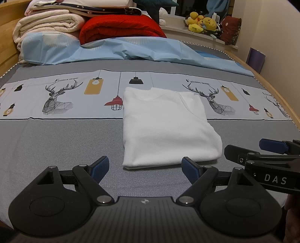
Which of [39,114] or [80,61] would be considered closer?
[39,114]

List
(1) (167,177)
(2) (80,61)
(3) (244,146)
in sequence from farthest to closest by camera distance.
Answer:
(2) (80,61)
(3) (244,146)
(1) (167,177)

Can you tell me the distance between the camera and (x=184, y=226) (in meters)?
0.043

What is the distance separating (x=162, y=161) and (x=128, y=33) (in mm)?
784

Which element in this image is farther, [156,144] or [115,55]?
[115,55]

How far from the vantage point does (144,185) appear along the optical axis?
271mm

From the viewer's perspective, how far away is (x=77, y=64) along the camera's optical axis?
66.8 cm

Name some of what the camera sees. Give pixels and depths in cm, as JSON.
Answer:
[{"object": "bed", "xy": [46, 142], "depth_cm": 31.3}, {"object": "folded white garment", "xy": [165, 127], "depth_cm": 32.7}]

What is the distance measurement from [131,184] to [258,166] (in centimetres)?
24.1

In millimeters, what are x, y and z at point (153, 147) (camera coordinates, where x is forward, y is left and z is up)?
(306, -17, -49)

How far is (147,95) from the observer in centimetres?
45.3

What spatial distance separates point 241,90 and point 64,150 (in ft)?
2.926

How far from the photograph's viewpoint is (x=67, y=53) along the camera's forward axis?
691mm

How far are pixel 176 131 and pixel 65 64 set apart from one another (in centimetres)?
75.6

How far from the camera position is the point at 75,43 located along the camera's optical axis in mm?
709

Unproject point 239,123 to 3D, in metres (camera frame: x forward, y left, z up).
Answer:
(0.445, -0.356, 0.006)

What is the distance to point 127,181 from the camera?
27.4 cm

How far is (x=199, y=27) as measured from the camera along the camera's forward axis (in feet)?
3.743
